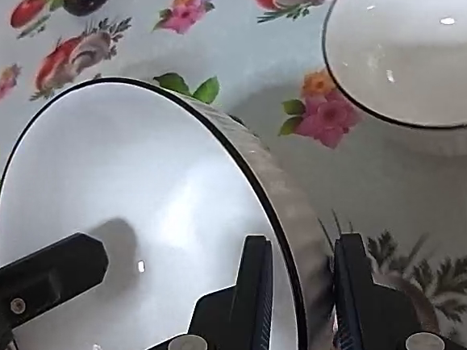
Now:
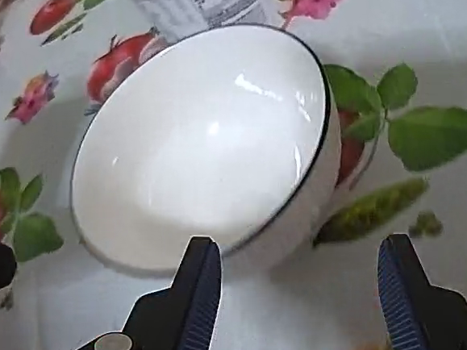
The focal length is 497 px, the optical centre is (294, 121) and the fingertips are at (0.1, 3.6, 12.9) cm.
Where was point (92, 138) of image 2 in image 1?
[339, 22]
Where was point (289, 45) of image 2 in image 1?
out of view
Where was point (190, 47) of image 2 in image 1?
out of view
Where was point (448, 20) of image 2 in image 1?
out of view
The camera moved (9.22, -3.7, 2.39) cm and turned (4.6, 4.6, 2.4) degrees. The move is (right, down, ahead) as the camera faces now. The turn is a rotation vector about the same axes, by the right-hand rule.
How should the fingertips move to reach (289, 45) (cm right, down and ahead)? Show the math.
In image 1: out of view, so can't triangulate
Depth ≈ 20.4 cm
Right of the camera = (x - centre x) * depth / focal length = (289 - 294) * 20.4 / 497 = -0.2 cm
Down from the camera = (y - centre y) * depth / focal length = (45 - 121) * 20.4 / 497 = -3.1 cm
From the fingertips = (right, down, depth) - fingertips = (-0.2, -3.1, 20.4) - (0.1, 3.6, 12.9) = (-0.3, -6.7, 7.5) cm
Would closing now pinch that exact spot? no
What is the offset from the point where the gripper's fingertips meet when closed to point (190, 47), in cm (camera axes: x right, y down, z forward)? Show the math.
In image 1: out of view, so can't triangulate
Depth ≈ 23.0 cm
Right of the camera = (x - centre x) * depth / focal length = (190 - 294) * 23.0 / 497 = -4.8 cm
Down from the camera = (y - centre y) * depth / focal length = (47 - 121) * 23.0 / 497 = -3.4 cm
From the fingertips = (right, down, depth) - fingertips = (-4.8, -3.4, 23.0) - (0.1, 3.6, 12.9) = (-4.9, -7.0, 10.1) cm
Would closing now pinch that exact spot? no
